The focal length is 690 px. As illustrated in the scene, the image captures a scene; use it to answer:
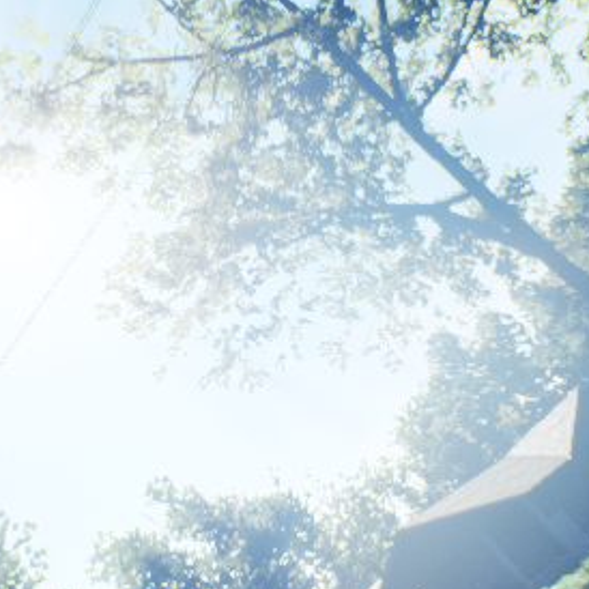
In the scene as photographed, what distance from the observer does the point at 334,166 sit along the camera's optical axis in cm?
2235

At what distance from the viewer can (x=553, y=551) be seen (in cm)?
3019

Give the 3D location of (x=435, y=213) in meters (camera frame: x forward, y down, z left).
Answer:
(20.88, -2.30, -4.08)

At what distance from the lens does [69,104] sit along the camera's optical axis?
17.0 metres

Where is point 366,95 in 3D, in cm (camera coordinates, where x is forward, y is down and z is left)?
(2002, -553, -194)

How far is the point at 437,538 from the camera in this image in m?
28.0

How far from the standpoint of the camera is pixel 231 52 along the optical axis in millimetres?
17755

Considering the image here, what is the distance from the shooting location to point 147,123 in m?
19.7

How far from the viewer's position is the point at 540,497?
30326 millimetres

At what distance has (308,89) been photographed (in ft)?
60.4

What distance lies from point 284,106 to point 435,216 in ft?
17.9

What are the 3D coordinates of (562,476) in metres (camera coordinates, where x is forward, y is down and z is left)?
(29.66, 7.88, -11.33)

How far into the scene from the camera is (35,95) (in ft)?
52.7
